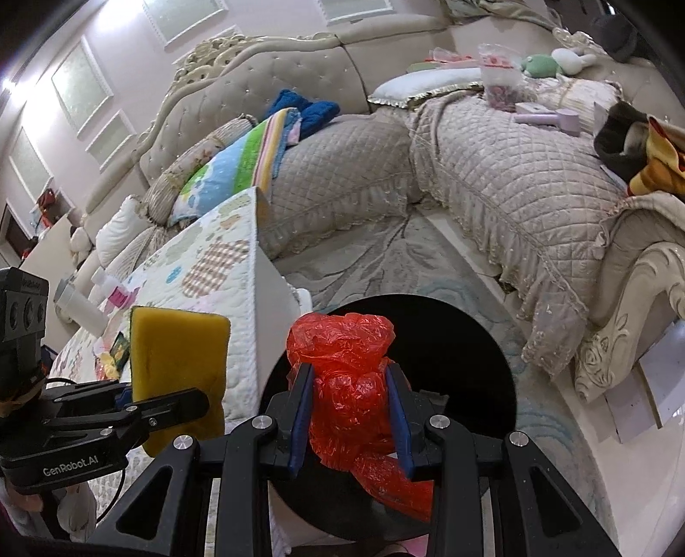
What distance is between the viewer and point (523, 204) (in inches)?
18.23

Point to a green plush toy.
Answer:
(539, 64)

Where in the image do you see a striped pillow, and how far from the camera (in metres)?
[239, 167], 0.929 metres

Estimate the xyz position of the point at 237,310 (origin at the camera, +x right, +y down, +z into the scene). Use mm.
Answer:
(-116, 33, 275)

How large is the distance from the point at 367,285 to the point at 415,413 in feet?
2.712

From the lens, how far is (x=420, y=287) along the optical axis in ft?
2.707

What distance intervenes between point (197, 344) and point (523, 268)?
65.4cm

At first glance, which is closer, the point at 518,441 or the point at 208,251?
the point at 518,441

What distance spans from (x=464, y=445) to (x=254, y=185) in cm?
104.2

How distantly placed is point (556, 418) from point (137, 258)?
194.0 cm

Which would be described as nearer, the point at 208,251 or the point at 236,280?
the point at 236,280

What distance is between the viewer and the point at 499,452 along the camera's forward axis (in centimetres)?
5.6

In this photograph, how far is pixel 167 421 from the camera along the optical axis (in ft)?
0.334

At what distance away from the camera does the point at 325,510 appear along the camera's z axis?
127mm

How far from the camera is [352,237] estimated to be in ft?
3.605

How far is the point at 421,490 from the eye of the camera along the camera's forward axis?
8.5 centimetres

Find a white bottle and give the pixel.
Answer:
(82, 307)

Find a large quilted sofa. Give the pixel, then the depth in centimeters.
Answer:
(493,179), 54.9 centimeters

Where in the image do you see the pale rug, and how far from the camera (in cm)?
(386, 257), 96.3 cm

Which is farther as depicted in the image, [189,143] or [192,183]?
[189,143]

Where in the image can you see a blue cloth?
(308, 108)

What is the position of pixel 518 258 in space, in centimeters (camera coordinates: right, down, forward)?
(42.3, -5.8, 53.9)

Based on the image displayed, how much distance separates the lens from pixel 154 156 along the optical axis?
1.250 meters
